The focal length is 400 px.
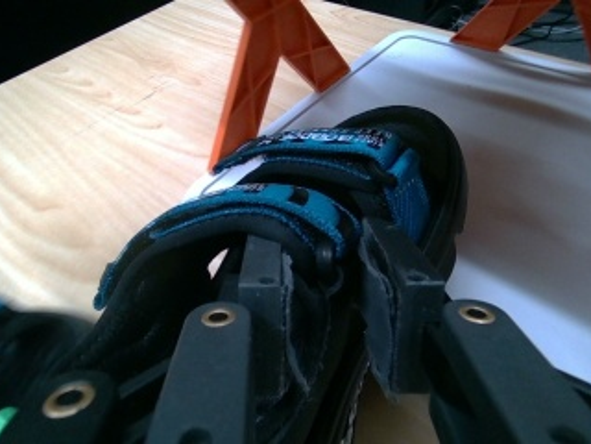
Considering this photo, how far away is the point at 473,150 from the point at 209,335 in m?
0.232

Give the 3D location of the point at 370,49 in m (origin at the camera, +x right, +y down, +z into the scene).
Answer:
(0.067, -0.154, 0.358)

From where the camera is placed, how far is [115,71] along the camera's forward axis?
38.6 cm

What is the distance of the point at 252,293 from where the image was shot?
0.073 metres

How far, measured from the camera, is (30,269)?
0.775 feet

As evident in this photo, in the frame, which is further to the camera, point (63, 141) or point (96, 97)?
point (96, 97)

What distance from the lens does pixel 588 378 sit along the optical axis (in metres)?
0.157

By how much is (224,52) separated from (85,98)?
0.441ft

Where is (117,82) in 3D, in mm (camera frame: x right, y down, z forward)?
(-167, -131, 371)

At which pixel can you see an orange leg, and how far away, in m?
(255, 84), 0.244 m

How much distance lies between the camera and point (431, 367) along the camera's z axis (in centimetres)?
7.1

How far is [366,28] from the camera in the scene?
0.382m

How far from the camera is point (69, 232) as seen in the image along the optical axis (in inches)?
9.93

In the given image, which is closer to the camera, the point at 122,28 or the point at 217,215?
the point at 217,215

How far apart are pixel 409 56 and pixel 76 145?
0.901 feet

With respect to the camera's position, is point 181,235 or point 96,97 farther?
point 96,97

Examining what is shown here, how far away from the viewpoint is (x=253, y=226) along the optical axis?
95mm

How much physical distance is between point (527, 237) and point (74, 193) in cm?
28.2
